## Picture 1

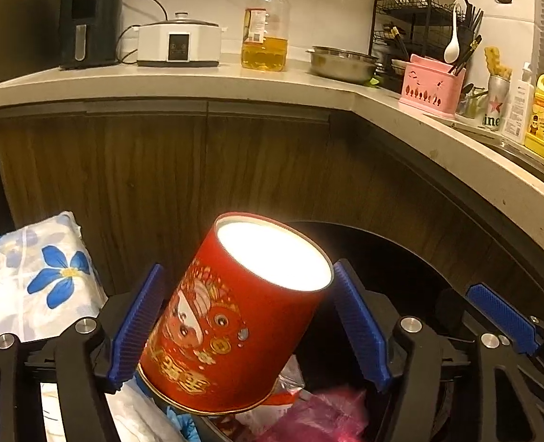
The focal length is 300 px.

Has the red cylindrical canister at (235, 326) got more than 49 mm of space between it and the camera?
yes

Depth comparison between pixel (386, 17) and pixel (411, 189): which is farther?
pixel (386, 17)

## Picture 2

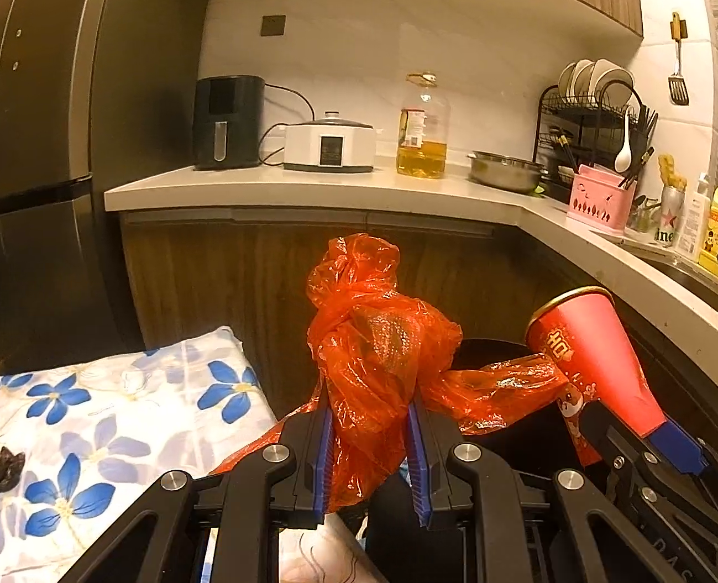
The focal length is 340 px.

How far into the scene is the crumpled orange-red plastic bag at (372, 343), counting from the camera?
104 mm

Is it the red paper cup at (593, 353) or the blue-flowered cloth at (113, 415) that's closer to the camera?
the red paper cup

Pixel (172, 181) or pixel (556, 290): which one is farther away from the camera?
pixel (172, 181)

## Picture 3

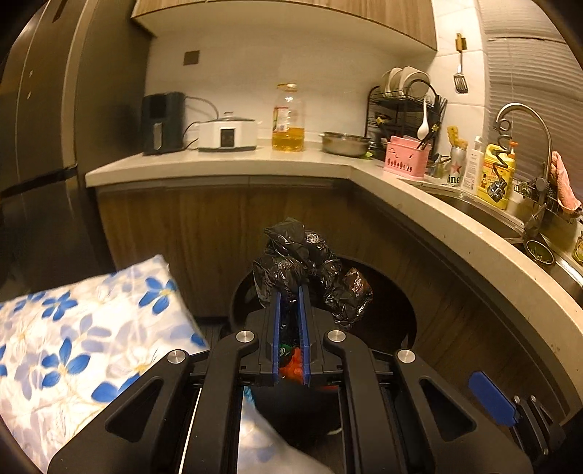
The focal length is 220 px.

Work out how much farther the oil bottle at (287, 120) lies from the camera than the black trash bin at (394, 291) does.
638 mm

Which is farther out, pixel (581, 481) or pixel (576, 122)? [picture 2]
pixel (576, 122)

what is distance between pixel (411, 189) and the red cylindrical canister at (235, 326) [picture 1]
487 mm

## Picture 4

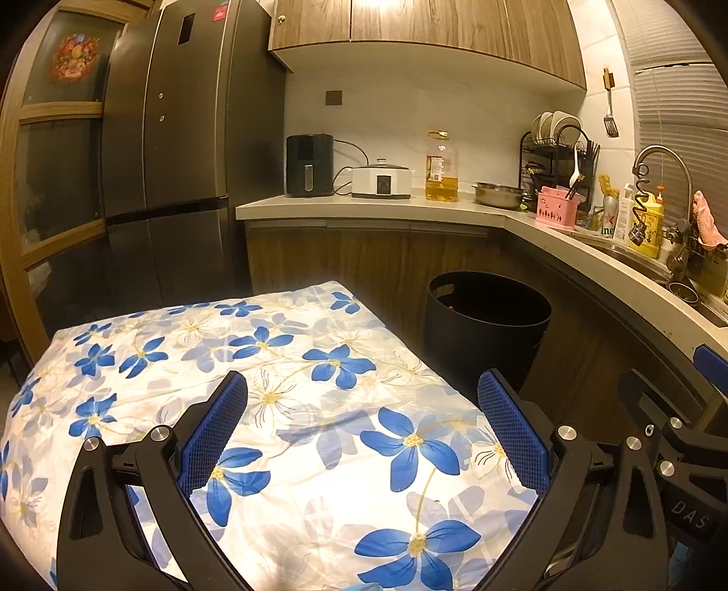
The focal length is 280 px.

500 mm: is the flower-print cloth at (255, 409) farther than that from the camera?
no

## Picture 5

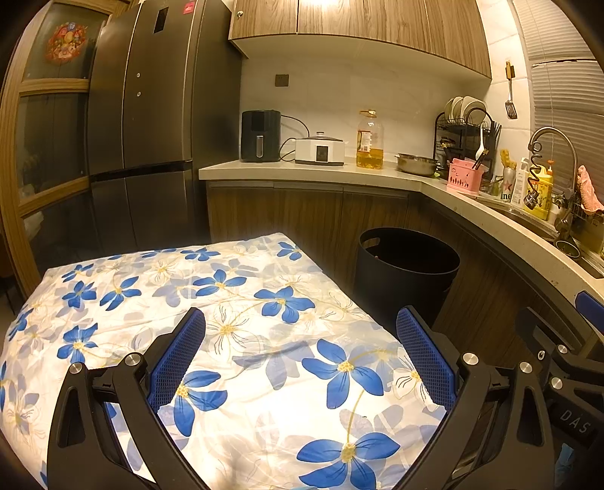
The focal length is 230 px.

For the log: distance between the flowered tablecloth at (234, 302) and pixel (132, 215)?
922 mm

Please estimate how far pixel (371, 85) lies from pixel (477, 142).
763 mm

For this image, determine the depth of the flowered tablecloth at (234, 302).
364 mm

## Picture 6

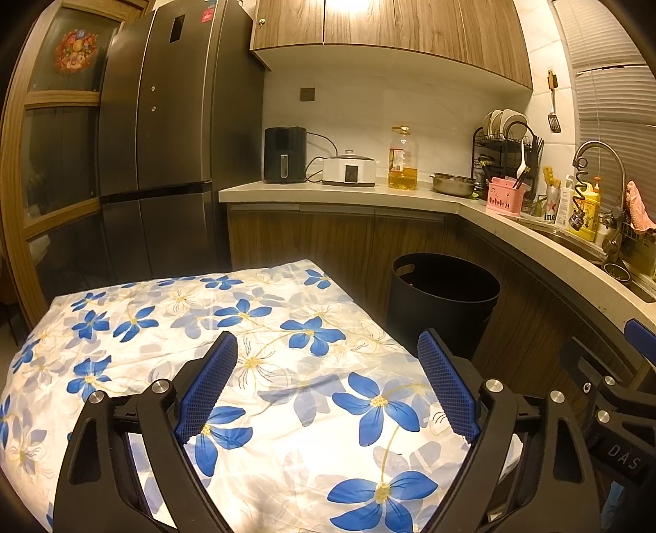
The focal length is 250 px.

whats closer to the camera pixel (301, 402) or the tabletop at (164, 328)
pixel (301, 402)

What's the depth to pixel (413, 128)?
1274 mm

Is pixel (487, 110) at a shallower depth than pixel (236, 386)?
no

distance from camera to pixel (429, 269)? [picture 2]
768 mm

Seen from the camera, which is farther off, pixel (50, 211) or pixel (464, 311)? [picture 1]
pixel (50, 211)

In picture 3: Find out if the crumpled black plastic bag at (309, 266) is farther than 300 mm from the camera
no

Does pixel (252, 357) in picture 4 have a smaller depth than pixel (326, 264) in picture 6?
yes

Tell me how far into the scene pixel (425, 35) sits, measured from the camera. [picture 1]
741 mm

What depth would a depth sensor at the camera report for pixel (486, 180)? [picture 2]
1019 mm

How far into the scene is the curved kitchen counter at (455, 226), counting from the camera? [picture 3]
302 mm

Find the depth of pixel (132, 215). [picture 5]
910 mm

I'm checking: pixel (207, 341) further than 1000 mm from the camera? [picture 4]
no

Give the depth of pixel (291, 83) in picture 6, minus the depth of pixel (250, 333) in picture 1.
1119 mm

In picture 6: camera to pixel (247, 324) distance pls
389 mm

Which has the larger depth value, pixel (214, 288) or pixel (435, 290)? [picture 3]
pixel (214, 288)

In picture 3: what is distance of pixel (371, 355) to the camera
64 mm

